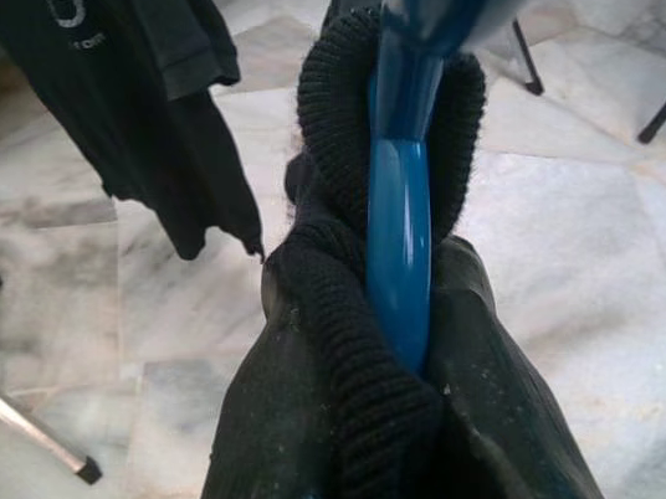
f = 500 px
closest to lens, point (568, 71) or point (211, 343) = point (211, 343)
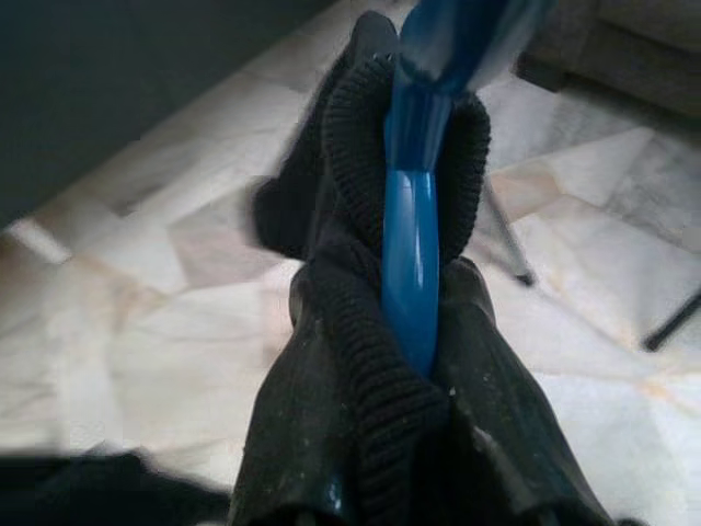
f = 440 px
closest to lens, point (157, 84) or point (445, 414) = point (445, 414)
